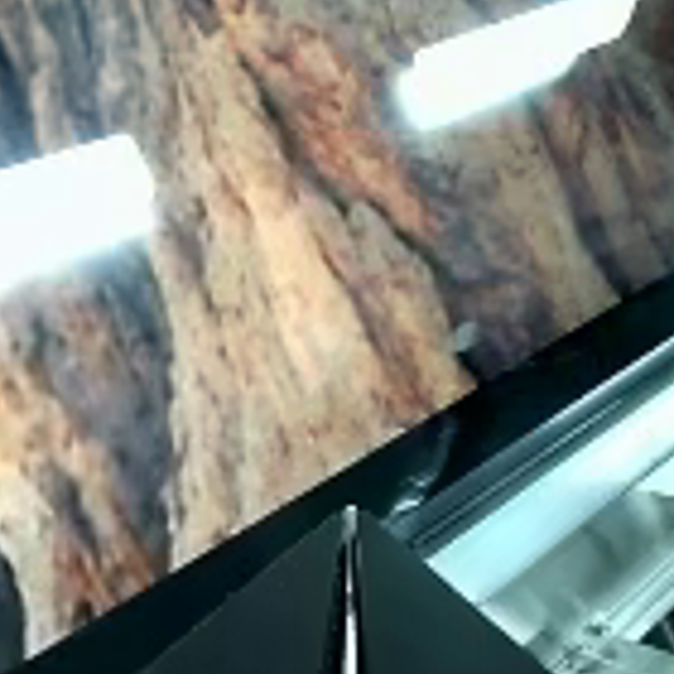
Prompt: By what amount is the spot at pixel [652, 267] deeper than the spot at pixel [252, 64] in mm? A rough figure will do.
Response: 150 mm.

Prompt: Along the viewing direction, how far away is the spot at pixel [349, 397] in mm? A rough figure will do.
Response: Depth: 661 mm.

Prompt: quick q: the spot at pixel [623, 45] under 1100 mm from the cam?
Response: yes

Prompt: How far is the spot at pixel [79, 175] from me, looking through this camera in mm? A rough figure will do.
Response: About 603 mm from the camera.

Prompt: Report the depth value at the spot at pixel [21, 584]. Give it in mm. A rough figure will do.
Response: Depth: 535 mm.

